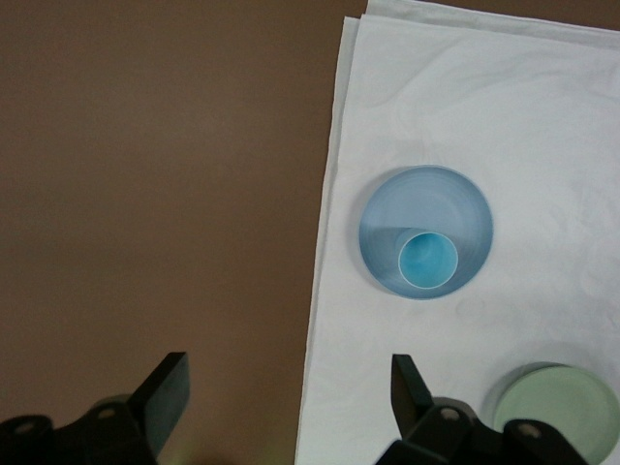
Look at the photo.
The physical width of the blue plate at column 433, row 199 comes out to 199 mm.
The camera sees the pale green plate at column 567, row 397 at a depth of 604 mm.
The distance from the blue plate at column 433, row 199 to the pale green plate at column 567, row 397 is 397 mm.
